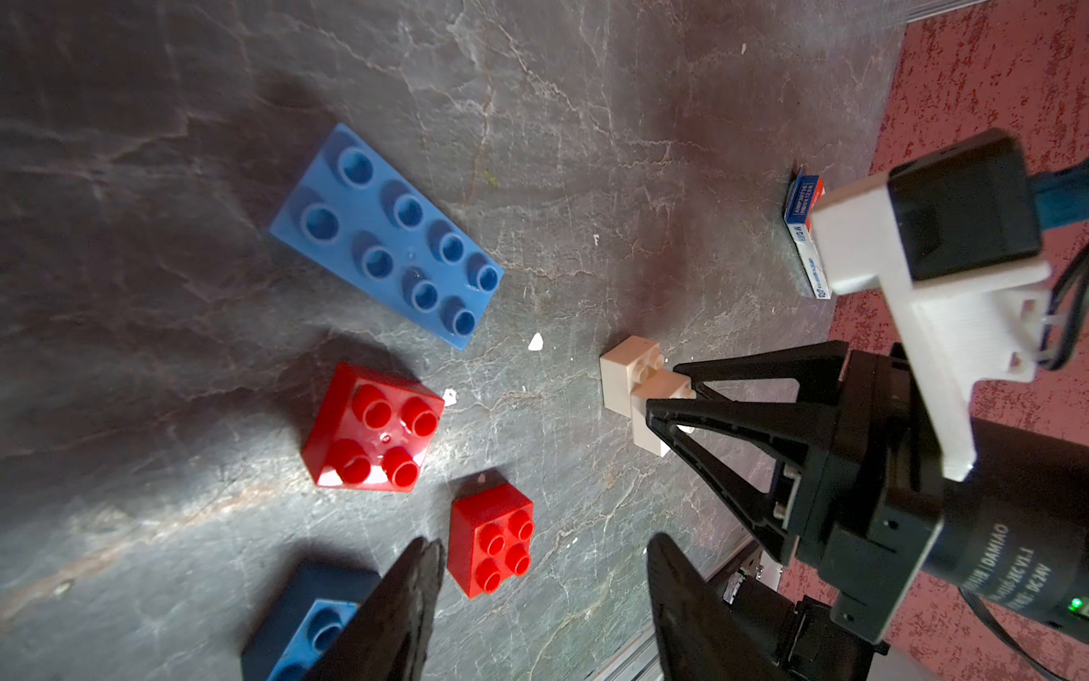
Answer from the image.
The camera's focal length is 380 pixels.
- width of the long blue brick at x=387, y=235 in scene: 3.0 cm.
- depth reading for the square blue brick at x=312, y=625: 11.5 cm.
